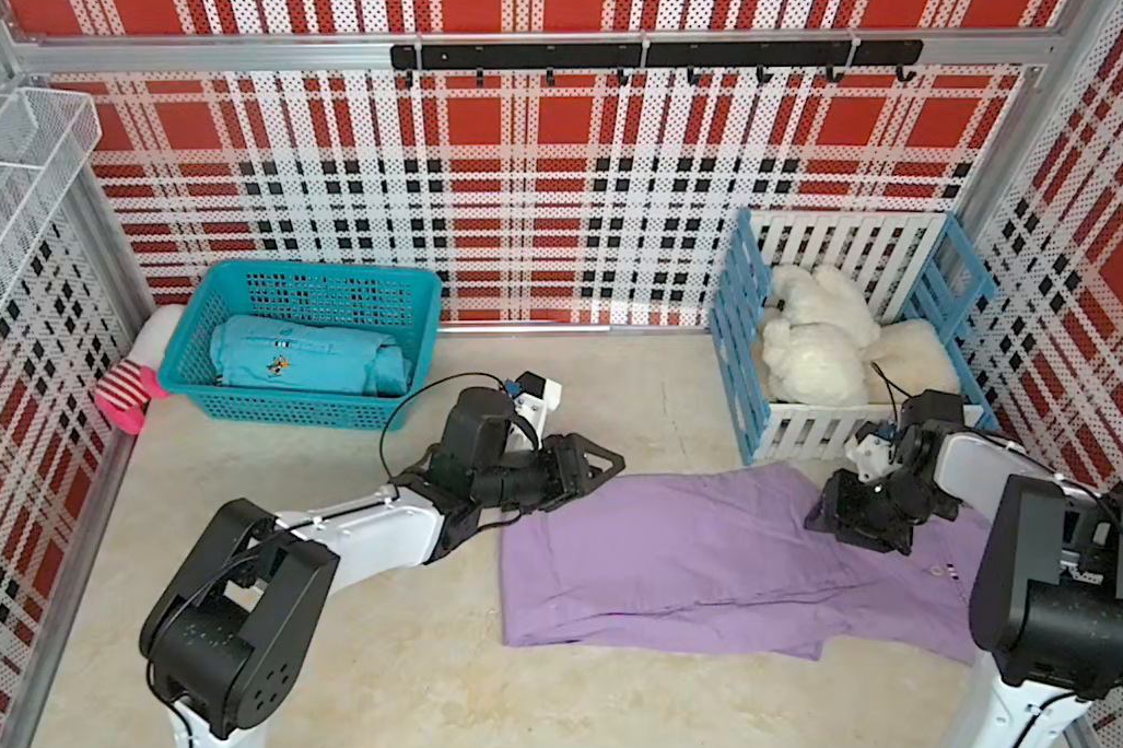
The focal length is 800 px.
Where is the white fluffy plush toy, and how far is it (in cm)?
(821, 327), 101.8 cm
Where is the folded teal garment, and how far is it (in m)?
(247, 352), 1.100 m
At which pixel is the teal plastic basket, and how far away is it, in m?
(322, 346), 1.097 m
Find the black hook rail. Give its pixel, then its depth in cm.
(837, 55), 90.0 cm
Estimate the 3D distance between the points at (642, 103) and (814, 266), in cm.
35.1
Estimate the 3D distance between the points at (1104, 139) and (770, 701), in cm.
71.8
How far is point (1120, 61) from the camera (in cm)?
85.8
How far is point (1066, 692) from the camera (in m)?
0.549
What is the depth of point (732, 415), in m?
1.126
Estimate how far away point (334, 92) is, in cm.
97.9
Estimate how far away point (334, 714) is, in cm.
87.2
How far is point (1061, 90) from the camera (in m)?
0.928
